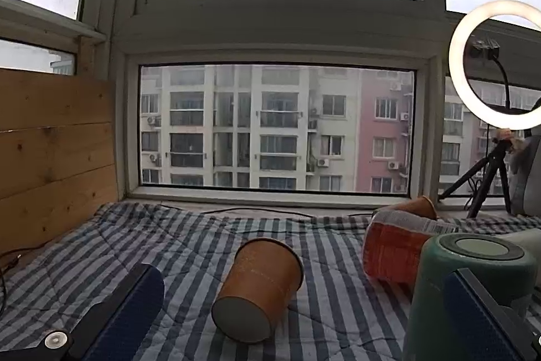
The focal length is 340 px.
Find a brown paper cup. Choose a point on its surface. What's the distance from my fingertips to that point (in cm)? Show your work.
Where the fingertips would meet: pixel (303, 255), depth ~ 13.1 cm
Brown paper cup: pixel (263, 279), depth ~ 27.7 cm
Ahead = object depth - fingertip depth = 27.7 - 13.1 = 14.6 cm
Right of the fingertips ~ -3.4 cm
Down from the fingertips ~ 6.1 cm
Total distance = sqrt(ahead**2 + right**2 + down**2) = sqrt(14.6**2 + (-3.4)**2 + 6.1**2) = 16.2 cm
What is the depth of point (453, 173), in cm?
74.5
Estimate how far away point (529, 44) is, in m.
0.633
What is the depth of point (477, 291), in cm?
9.0
